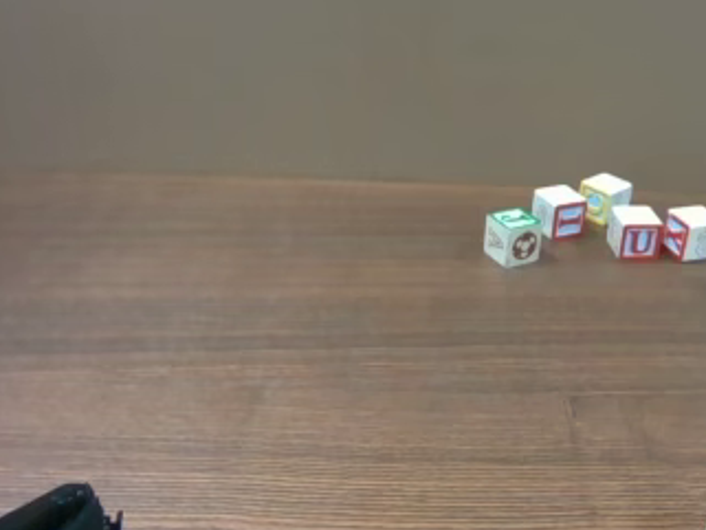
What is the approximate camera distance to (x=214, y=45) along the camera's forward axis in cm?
59.9

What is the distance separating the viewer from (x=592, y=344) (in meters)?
0.414

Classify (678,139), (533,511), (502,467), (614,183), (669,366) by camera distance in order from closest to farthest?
(533,511) → (502,467) → (669,366) → (614,183) → (678,139)

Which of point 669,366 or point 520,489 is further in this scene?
point 669,366

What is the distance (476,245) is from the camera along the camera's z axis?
1.737 ft

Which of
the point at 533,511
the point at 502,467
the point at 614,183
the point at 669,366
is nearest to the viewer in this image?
the point at 533,511

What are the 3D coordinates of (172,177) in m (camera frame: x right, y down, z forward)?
(-0.155, -0.077, 0.656)

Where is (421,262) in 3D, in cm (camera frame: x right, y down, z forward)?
(5.0, -0.2, 50.8)

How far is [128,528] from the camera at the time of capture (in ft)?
1.039

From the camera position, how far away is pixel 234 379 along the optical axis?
0.402 meters

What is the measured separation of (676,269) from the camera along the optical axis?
0.487 metres

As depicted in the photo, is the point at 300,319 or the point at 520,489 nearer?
the point at 520,489

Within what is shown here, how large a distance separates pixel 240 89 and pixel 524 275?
291 mm

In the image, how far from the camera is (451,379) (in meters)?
0.392

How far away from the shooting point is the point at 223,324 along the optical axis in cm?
45.0

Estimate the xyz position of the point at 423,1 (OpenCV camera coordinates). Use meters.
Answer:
(0.056, -0.206, 0.557)

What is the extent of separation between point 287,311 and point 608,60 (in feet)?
1.090

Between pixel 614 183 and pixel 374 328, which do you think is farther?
pixel 614 183

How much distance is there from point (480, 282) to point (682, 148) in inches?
10.04

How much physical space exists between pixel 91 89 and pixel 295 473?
1.407ft

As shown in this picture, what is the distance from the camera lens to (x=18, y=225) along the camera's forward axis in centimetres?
57.7

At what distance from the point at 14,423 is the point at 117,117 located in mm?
337

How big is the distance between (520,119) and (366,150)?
0.136 m
